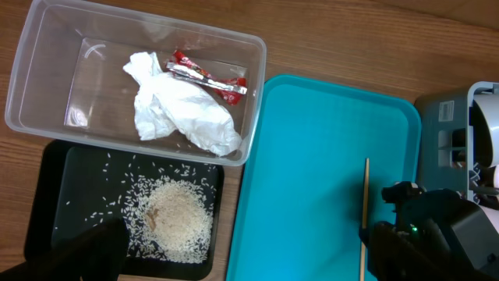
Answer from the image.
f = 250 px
With respect to the gripper tips, the lateral displacement of the black tray at (x=83, y=186) is 0.27 meters left.
Looking down the gripper's axis, the fingertips are behind the black tray at (x=83, y=186) by 0.26 meters.
